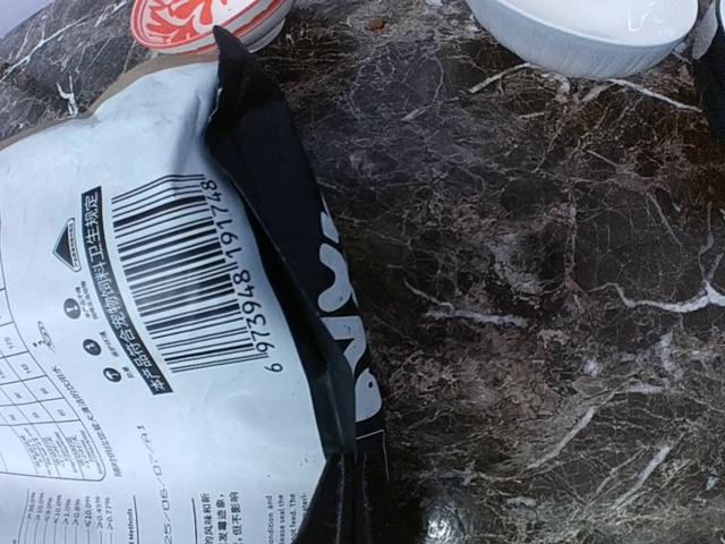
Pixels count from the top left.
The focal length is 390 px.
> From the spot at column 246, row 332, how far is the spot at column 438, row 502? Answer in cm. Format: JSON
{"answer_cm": 13.8}
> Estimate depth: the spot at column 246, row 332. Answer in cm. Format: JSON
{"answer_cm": 9.1}
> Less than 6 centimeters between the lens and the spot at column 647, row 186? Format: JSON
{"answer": false}
